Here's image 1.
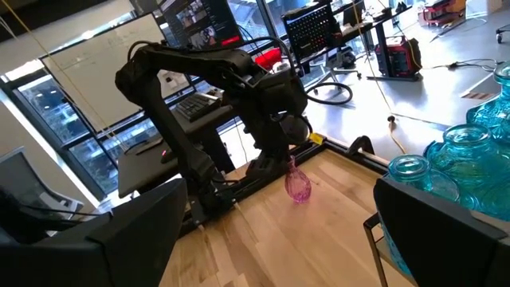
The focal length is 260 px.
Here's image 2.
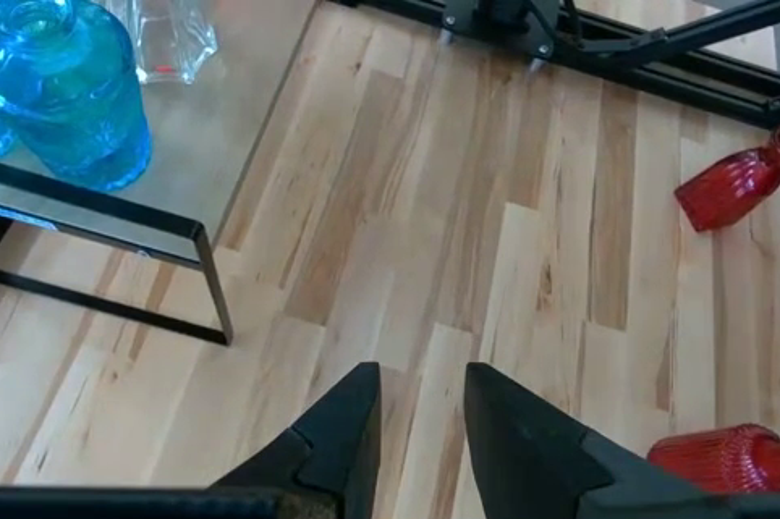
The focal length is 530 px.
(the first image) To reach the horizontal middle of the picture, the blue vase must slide left.
